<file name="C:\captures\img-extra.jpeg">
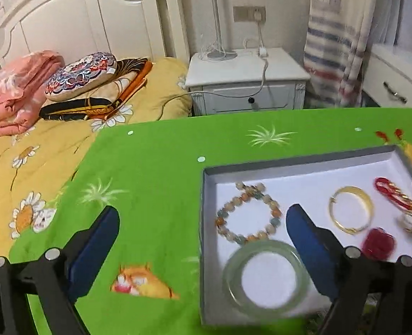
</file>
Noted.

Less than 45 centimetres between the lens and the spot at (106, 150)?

yep

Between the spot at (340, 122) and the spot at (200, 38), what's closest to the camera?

the spot at (340, 122)

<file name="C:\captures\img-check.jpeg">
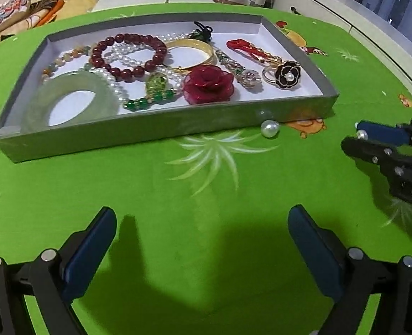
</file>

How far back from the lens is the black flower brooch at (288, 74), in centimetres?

approximately 18.6 centimetres

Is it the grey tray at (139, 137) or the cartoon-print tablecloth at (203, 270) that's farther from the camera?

the grey tray

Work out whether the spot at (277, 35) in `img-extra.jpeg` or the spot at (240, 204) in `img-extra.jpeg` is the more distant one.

the spot at (277, 35) in `img-extra.jpeg`

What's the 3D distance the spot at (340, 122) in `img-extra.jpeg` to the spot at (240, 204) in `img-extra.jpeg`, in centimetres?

approximately 24.4 centimetres

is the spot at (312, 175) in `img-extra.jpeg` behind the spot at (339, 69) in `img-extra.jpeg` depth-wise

nope

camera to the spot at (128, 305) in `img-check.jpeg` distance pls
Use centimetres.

approximately 10.1 centimetres

